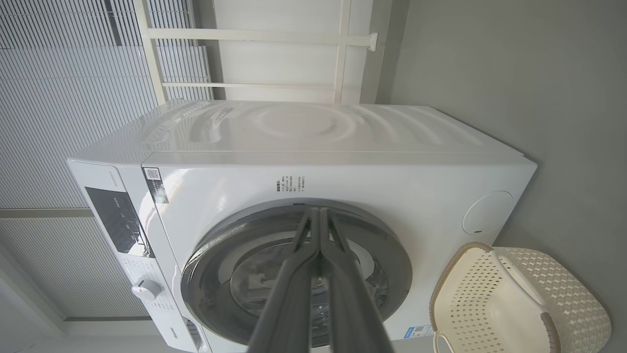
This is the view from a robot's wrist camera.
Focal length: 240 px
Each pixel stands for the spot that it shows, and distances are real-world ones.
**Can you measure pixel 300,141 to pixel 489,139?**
44.2 cm

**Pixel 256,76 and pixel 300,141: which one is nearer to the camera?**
Pixel 300,141

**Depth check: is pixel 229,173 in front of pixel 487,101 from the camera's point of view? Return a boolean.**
True

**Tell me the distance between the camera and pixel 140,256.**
47.6 cm

